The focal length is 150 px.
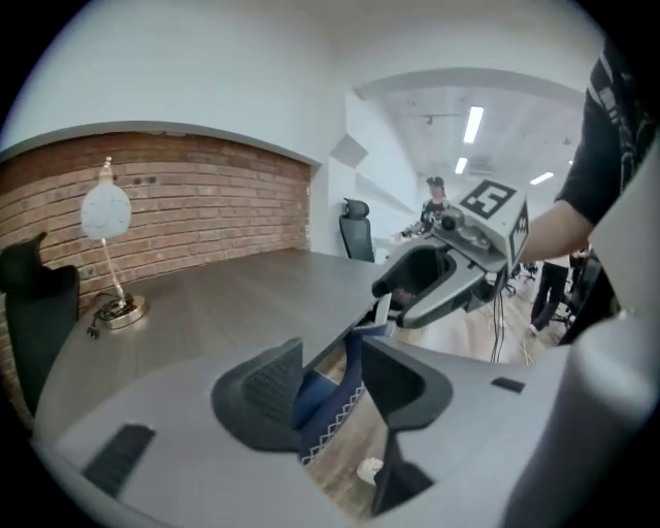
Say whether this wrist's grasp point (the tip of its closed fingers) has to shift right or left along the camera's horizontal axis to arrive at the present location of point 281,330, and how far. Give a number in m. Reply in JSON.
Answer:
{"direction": "left", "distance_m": 0.108}

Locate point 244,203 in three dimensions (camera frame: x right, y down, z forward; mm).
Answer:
(-493, -343, 807)

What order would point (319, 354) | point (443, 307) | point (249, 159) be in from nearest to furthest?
1. point (443, 307)
2. point (319, 354)
3. point (249, 159)

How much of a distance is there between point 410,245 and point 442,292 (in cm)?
8.0

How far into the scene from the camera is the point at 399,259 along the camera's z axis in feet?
0.593

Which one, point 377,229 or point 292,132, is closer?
point 292,132

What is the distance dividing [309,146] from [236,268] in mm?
909

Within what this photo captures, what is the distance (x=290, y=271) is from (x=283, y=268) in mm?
59

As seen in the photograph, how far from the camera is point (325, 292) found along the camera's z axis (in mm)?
474

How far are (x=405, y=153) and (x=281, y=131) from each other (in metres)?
3.584

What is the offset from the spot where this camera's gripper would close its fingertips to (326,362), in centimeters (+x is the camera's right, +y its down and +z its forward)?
(-3.3, 66.1, 88.7)

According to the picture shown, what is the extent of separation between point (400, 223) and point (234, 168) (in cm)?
385.0

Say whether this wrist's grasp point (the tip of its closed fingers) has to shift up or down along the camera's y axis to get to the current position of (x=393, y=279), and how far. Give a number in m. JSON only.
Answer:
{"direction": "up", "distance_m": 0.033}

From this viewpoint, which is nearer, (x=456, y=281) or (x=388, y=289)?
(x=456, y=281)

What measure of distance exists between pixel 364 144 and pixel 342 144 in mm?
245

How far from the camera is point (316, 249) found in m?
1.287

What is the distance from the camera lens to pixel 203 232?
65.7 centimetres

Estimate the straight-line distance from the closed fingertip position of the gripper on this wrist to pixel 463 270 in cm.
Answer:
13.5

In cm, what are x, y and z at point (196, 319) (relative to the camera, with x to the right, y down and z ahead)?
(-31.5, 13.4, 28.9)

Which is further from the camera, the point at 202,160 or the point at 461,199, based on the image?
the point at 202,160

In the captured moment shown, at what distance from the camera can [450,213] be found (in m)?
0.148

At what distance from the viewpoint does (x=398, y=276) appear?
17.7 centimetres

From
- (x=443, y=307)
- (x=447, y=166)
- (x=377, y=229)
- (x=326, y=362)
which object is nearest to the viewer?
(x=443, y=307)

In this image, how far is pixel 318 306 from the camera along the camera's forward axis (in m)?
0.393

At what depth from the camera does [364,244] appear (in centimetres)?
134.1

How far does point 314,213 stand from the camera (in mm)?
1219

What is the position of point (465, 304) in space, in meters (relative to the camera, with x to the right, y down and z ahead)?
(0.147, 0.046, 0.134)
